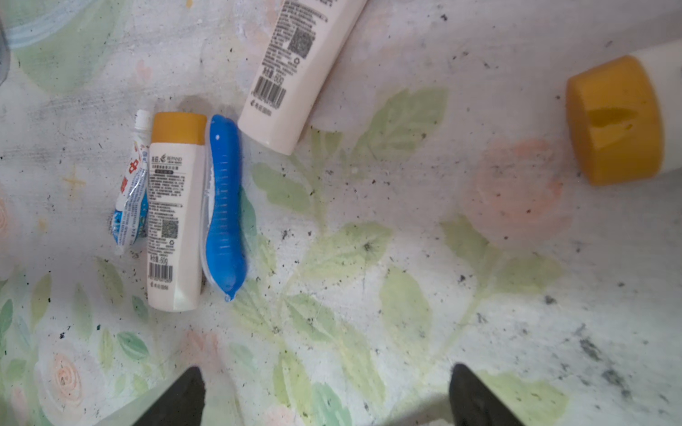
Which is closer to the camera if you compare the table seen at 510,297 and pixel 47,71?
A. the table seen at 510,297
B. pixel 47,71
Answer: A. the table seen at 510,297
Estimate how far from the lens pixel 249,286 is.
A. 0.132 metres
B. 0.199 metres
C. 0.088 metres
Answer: B. 0.199 metres
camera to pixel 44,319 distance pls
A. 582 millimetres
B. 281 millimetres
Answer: B. 281 millimetres
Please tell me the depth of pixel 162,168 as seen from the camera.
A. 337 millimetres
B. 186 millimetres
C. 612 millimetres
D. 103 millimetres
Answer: B. 186 millimetres
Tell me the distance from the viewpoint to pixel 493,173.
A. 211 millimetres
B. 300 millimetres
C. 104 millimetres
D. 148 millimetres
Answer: D. 148 millimetres
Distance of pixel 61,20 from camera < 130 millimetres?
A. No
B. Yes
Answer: A. No
